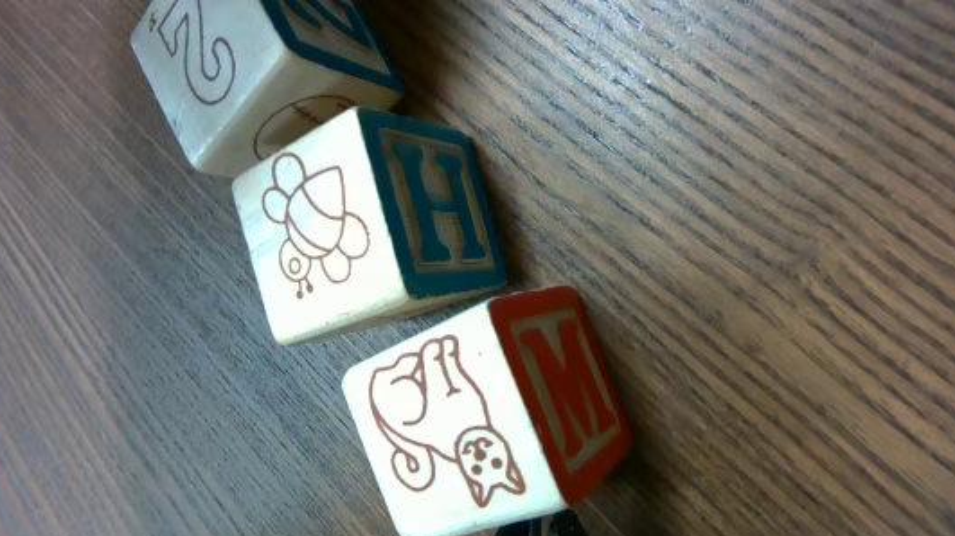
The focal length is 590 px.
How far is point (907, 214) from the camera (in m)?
0.080
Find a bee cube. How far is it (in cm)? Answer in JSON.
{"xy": [362, 205], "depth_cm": 8.4}
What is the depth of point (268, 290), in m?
0.095
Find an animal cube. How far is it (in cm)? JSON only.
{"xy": [482, 403], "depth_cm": 8.2}
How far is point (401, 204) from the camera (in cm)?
8.7
